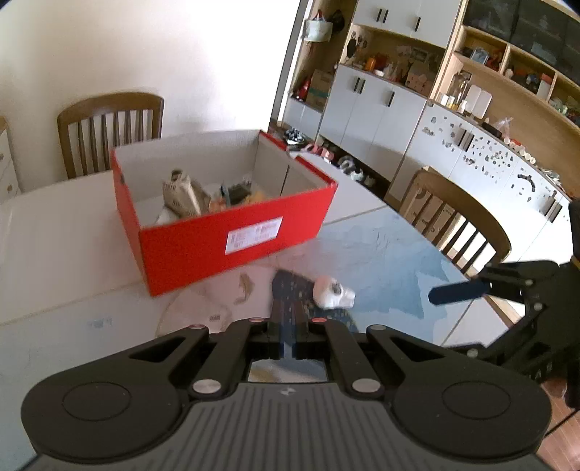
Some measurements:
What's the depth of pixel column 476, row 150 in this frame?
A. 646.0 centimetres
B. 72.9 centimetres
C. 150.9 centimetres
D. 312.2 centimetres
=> C
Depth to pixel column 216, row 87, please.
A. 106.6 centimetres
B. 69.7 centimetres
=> A
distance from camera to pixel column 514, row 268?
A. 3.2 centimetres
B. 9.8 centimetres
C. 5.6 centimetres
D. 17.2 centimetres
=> D
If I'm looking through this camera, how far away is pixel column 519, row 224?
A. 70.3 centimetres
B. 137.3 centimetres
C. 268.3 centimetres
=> B
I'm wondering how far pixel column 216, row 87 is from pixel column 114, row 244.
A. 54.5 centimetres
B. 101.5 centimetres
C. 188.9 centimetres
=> B
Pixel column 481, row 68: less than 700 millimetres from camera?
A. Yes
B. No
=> B
